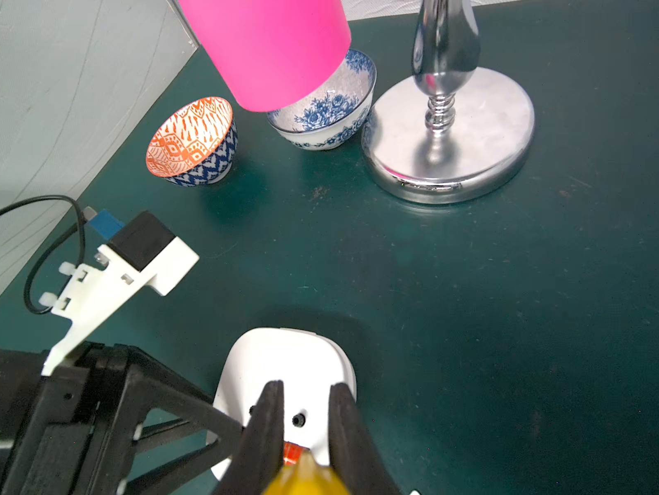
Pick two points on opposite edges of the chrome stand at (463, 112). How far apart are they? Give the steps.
Real size: about 14.0 cm
Edges: (400, 82), (529, 144)
Size in the image = sqrt((529 - 400)^2 + (144 - 82)^2) = 143 px
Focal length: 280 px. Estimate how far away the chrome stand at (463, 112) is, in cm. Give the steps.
Distance from the camera = focal length * real size / size in the image = 280 * 14.0 / 143 = 27.4 cm
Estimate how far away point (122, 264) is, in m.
0.159
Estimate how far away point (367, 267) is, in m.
0.244
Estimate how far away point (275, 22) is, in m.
0.143
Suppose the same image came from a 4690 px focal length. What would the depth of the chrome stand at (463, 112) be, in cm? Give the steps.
Distance from the camera = focal length * real size / size in the image = 4690 * 14.0 / 143 = 459.2 cm
